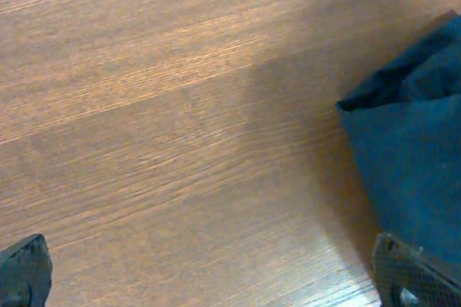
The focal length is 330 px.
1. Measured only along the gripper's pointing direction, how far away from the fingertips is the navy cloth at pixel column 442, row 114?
around 7 inches
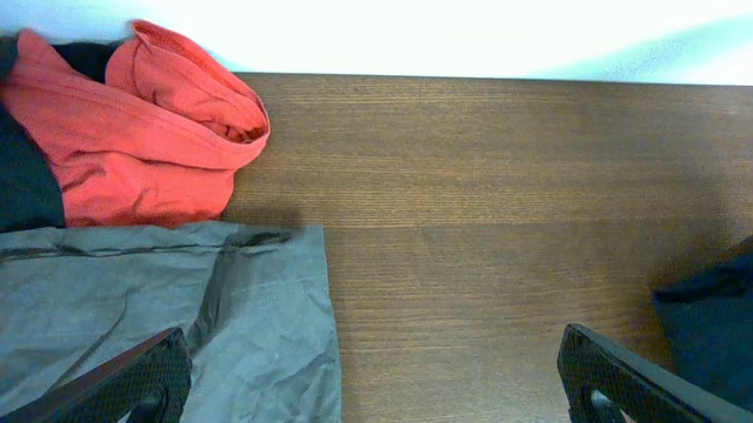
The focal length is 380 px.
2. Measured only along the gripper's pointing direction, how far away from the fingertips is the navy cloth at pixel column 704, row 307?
around 7 inches
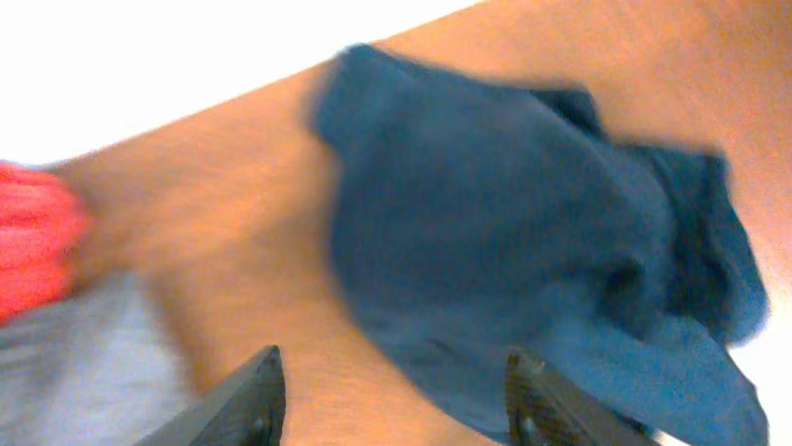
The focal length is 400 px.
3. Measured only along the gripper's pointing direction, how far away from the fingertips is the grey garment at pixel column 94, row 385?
around 5 inches
